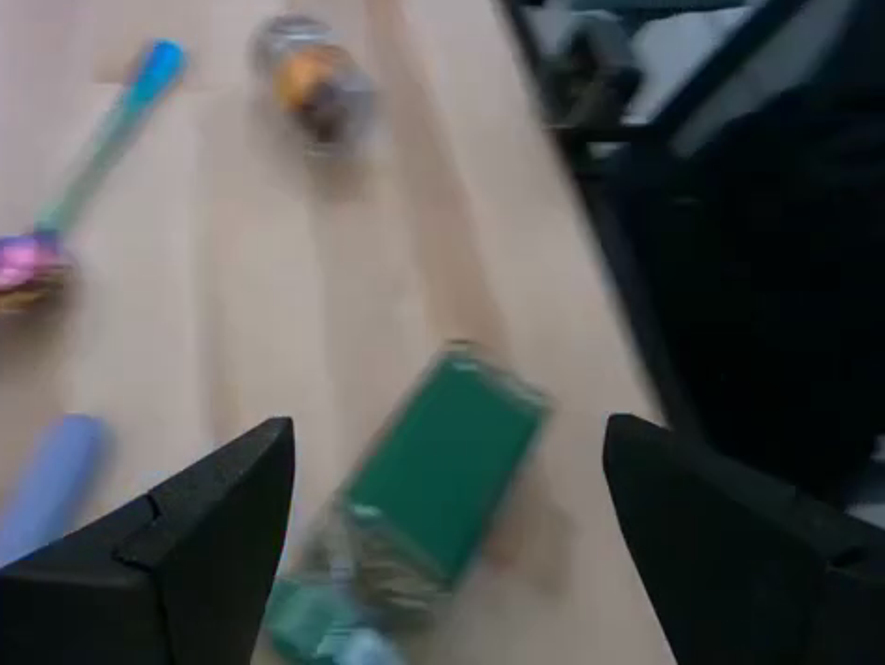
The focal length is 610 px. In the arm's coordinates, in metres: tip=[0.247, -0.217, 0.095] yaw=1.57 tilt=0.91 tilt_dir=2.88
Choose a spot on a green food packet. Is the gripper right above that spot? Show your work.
Green food packet: pixel (437, 482)
Going straight down, the gripper lands at: (357, 522)
Error right in the picture ≈ 0.023 m
Error up in the picture ≈ 0.012 m
Picture right, in the arm's axes = (cos(yaw), sin(yaw)) = (cos(1.57), sin(1.57)) = (0.001, 1.000)
Picture up, in the arm's axes = (-sin(yaw), cos(yaw)) = (-1.000, 0.001)
Move = error right × picture right + error up × picture up = 0.023 × (0.001, 1.000) + 0.012 × (-1.000, 0.001) = (-0.012, 0.023) m
Target = tip + move = (0.247, -0.217) + (-0.012, 0.023) = (0.235, -0.194) m
Length of the move = √((-0.012)² + 0.023²) = 0.026 m
Lined up (within 0.02 m)? 0.026 ≥ 0.02, so no
